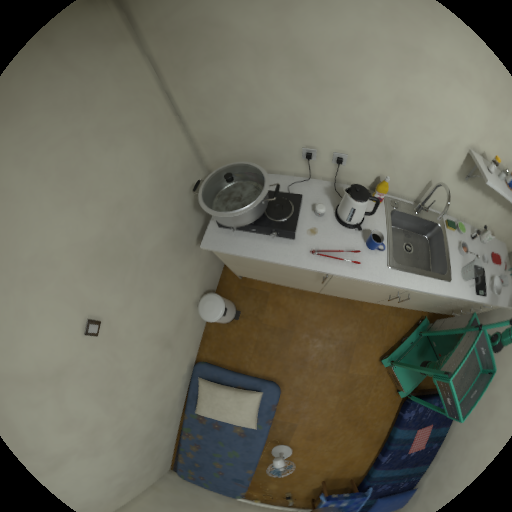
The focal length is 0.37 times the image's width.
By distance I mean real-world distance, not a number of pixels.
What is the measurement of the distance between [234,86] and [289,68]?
0.284 metres

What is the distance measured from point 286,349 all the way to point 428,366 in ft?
4.340

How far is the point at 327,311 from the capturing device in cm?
166.6

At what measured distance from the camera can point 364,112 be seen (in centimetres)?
59.1

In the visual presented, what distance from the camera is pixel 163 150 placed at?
0.866 meters

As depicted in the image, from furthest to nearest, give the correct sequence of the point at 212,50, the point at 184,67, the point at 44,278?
1. the point at 184,67
2. the point at 212,50
3. the point at 44,278

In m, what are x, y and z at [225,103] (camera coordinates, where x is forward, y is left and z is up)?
(0.755, 0.160, 0.801)

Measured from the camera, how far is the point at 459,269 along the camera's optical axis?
28.31 inches

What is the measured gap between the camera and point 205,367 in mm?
1567

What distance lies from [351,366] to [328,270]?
122.3 centimetres

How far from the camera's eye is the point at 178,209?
1.142 meters

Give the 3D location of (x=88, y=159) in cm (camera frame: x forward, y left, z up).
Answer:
(47.2, 67.4, 38.8)

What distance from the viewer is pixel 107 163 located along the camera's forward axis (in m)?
0.570

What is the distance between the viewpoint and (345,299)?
5.481 ft

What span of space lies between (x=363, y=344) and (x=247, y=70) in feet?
7.211

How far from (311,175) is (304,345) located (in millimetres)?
1445

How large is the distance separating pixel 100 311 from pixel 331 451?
2.350m

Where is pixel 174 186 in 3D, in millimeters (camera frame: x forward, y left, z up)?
(1048, 509, 434)

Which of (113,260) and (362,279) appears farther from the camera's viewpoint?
(362,279)

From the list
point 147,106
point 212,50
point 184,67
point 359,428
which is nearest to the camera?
point 212,50

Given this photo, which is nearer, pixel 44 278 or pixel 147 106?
pixel 44 278

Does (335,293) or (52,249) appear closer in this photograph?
(52,249)

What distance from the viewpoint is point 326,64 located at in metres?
0.441
